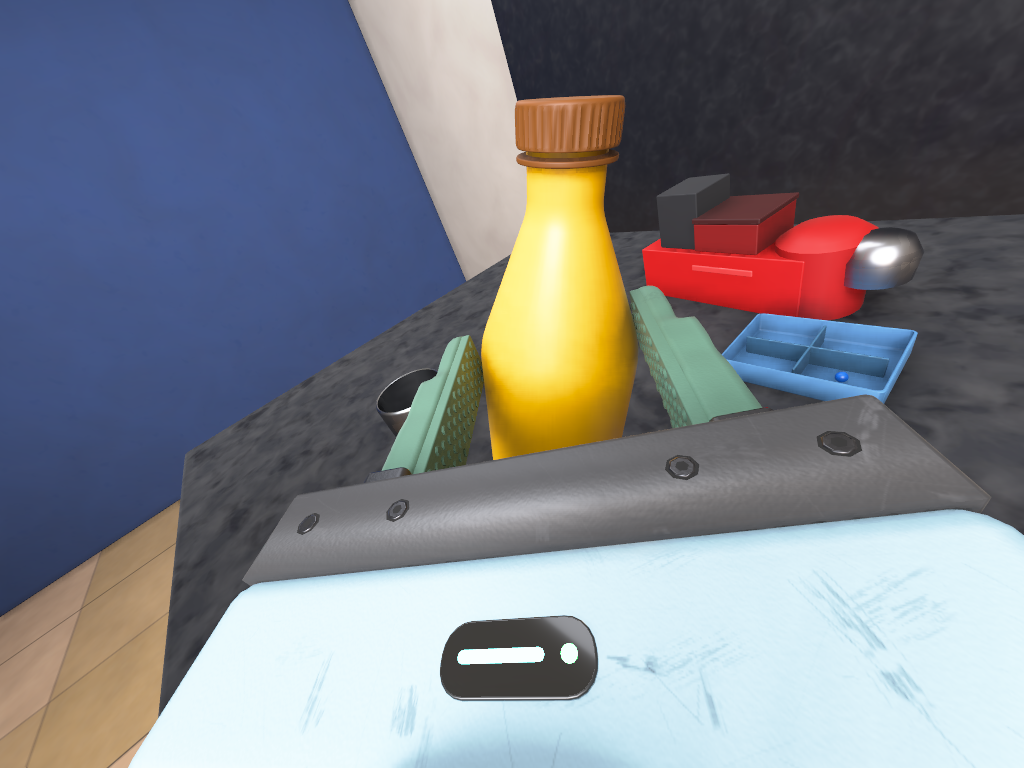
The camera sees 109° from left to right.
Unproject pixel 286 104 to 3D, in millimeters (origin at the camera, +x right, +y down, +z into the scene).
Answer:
(-1275, -1580, 2059)

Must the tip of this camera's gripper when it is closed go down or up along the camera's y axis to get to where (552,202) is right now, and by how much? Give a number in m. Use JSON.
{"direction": "up", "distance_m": 0.032}

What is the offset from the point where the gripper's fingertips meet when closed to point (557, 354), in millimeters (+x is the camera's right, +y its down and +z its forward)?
(-1, 11, -30)

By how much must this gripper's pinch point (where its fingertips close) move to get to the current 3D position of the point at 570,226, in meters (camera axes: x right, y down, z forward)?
(0.001, -0.026, -0.042)

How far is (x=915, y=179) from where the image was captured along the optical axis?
29.45 inches

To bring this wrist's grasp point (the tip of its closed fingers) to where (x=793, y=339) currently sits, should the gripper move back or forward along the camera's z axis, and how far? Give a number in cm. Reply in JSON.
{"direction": "forward", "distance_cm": 34.7}

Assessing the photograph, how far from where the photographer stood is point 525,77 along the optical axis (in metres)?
1.249

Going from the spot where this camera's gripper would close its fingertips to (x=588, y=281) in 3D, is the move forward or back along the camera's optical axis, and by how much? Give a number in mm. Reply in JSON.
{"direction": "back", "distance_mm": 36}

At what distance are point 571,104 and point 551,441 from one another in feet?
0.341

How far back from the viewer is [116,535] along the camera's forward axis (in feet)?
6.912

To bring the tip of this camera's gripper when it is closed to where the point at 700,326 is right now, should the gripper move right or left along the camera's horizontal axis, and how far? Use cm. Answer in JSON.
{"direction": "right", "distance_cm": 3.8}

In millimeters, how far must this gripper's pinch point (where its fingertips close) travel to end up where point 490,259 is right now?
2622

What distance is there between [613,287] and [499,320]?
0.132 feet

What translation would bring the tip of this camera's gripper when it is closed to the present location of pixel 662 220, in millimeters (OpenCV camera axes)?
(245, -264, 483)

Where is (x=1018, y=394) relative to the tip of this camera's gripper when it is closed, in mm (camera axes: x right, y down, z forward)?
(466, 31, 196)

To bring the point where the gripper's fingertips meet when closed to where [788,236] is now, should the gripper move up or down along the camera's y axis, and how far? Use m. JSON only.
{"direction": "up", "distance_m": 0.184}

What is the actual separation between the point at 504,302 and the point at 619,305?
1.55 inches

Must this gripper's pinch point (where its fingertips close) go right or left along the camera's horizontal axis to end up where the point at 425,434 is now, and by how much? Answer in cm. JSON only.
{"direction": "left", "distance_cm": 4.1}

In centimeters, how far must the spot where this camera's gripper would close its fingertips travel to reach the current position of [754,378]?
41.8

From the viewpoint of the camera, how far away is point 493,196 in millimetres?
2192
